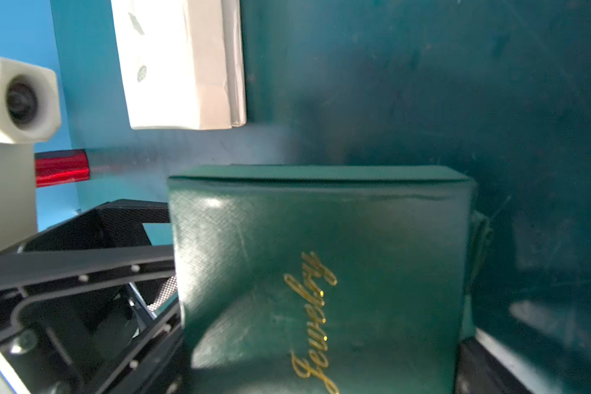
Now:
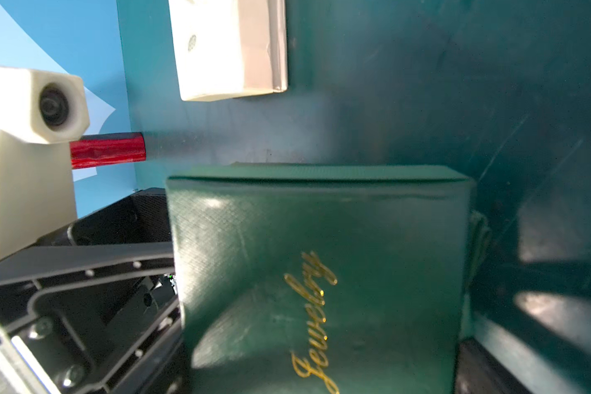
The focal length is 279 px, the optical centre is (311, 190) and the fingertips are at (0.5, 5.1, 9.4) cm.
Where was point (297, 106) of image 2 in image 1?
[256, 138]
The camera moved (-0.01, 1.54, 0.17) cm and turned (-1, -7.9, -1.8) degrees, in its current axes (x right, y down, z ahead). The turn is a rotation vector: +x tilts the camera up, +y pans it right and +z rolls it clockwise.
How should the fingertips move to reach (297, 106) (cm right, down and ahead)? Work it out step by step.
Same point in image 1: (256, 138)
Lens distortion: small, but non-square pixels can throw off triangulation
Estimated depth ≈ 16.4 cm
Right of the camera ≈ -0.8 cm
Down from the camera ≈ -4.6 cm
Offset = (right, down, depth) − fingertips = (-0.8, -4.6, 16.4) − (0.5, 5.1, 9.4) = (-1.3, -9.7, 7.0) cm
Between the fingers? no
